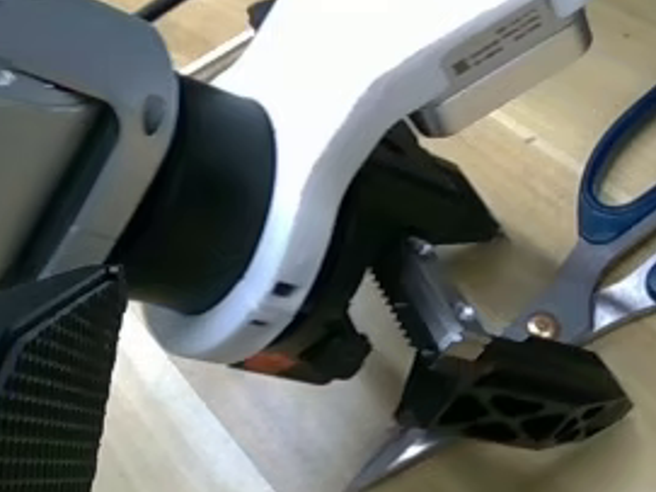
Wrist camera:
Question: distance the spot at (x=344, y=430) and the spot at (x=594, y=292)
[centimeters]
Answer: ~8.2cm

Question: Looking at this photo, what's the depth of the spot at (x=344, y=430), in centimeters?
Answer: ~27.9cm

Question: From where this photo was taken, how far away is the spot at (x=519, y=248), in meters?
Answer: ~0.296m

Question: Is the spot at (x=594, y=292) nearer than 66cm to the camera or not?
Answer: yes

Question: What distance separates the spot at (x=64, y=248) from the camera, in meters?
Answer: ~0.175m

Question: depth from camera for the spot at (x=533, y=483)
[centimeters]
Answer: ~25.3cm

